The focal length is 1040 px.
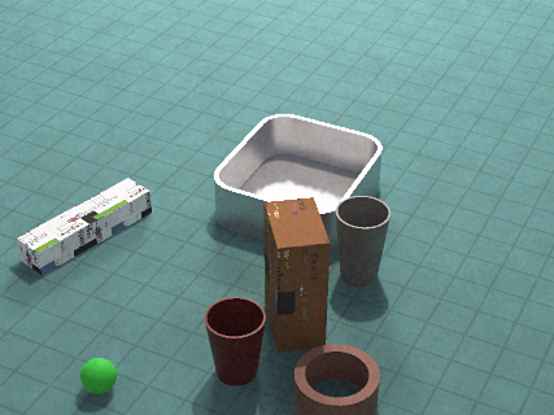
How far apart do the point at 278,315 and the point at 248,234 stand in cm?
25.3

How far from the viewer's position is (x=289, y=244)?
1212 millimetres

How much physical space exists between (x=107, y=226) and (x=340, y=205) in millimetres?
343

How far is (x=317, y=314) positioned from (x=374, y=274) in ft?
0.51

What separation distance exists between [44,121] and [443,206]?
676mm

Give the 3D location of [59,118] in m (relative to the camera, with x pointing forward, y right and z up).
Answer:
(1.755, -0.361, 0.146)

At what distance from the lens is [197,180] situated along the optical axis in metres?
1.61

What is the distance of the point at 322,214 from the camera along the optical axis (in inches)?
56.17

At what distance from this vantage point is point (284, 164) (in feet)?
5.40

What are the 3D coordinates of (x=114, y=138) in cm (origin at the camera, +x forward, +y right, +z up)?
(170.8, -26.2, 11.2)

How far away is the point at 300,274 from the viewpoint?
1235mm

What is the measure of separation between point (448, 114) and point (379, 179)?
0.26 metres

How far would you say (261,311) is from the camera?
1238 millimetres

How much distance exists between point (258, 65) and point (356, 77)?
0.587 ft

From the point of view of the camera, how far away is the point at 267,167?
163.6 cm

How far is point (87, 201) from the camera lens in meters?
1.50

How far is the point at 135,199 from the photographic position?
59.28 inches

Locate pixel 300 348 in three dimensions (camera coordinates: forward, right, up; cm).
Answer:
(130.9, 2.9, -17.9)
